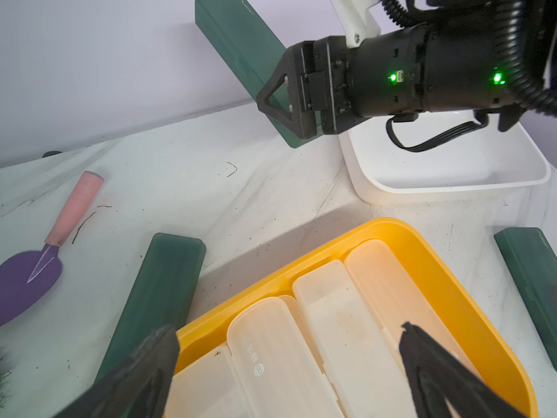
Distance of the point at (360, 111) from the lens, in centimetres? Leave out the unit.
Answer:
19.3
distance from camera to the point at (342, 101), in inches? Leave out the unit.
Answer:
7.3
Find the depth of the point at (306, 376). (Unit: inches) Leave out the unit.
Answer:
9.6
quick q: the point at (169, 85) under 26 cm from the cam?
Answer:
No.
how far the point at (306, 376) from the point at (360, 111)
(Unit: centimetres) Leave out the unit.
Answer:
24.6
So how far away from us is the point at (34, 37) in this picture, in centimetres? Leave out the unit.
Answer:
31.9
